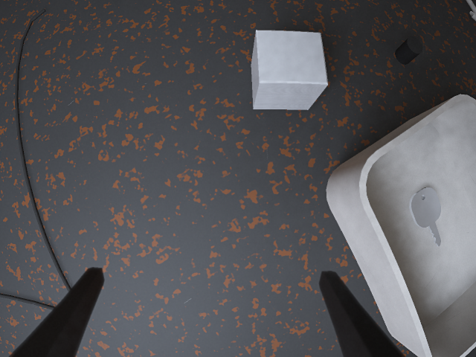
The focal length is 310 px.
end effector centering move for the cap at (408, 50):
right 6.0 in, then up 3.5 in
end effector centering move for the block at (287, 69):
right 1.6 in, then up 2.5 in
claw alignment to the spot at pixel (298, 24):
right 2.7 in, then up 4.0 in
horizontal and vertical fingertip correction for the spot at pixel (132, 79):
left 2.5 in, then up 2.2 in
